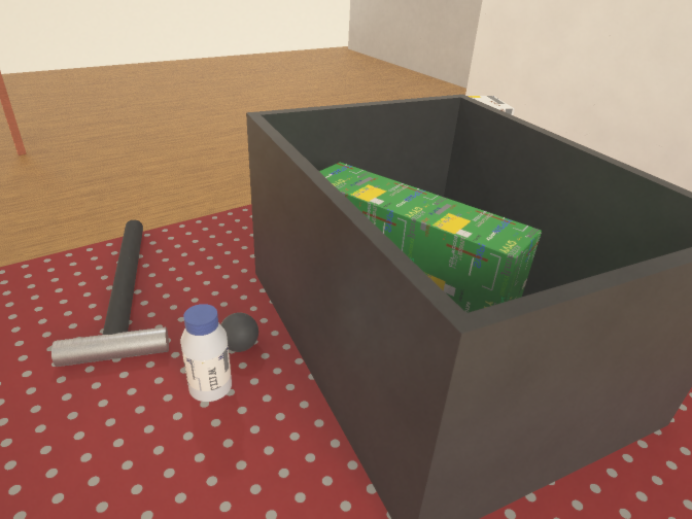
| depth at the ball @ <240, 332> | 52 centimetres |
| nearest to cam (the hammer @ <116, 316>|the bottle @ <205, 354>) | The bottle |
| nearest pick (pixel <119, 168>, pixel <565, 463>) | Pixel <565, 463> |
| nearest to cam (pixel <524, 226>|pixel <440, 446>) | Pixel <440, 446> |
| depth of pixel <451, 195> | 72 centimetres |
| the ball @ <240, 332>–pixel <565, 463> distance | 33 centimetres |
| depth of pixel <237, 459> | 44 centimetres |
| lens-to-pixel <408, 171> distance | 68 centimetres |
